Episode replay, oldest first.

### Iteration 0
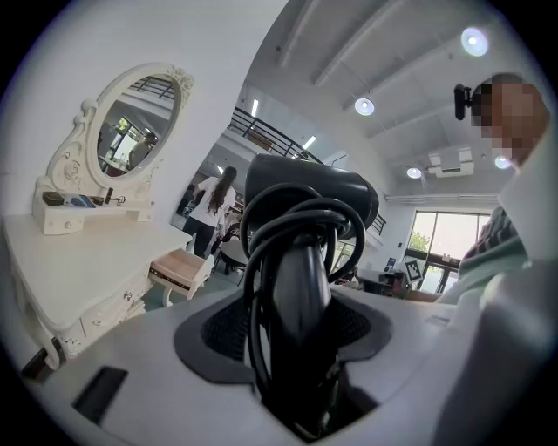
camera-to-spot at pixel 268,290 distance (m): 0.094
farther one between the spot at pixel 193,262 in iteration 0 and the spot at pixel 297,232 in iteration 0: spot at pixel 193,262 in iteration 0
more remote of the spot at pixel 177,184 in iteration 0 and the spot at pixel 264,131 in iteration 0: spot at pixel 264,131 in iteration 0

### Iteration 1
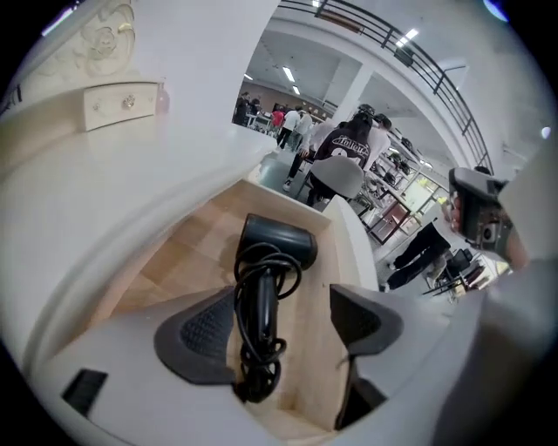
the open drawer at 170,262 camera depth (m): 0.166
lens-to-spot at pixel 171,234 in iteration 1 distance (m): 0.194
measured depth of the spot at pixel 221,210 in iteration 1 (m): 0.280
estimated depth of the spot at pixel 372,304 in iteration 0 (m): 0.063
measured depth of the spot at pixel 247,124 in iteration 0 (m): 3.458
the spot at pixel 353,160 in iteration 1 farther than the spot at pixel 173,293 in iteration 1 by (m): 0.751
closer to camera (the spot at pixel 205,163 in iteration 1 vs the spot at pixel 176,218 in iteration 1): spot at pixel 176,218 in iteration 1
